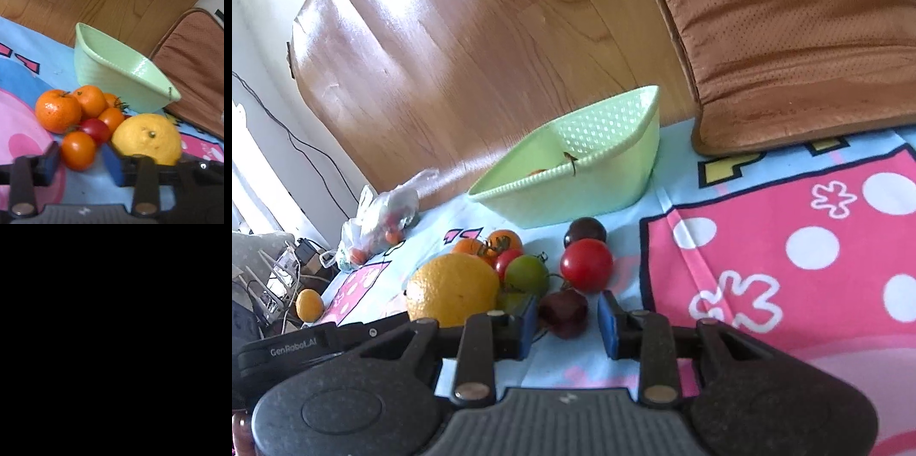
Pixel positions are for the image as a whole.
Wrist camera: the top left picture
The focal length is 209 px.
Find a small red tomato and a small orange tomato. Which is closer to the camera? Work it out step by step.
Small red tomato: pixel (96, 130), depth ≈ 17.0 cm
Small orange tomato: pixel (78, 149), depth ≈ 14.4 cm
Comparison: 14.4 < 17.0
Closer: small orange tomato
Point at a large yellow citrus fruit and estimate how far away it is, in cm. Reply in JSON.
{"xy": [146, 138], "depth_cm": 15.3}
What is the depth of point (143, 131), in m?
0.157
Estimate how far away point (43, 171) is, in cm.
10.2
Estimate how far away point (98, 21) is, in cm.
41.3
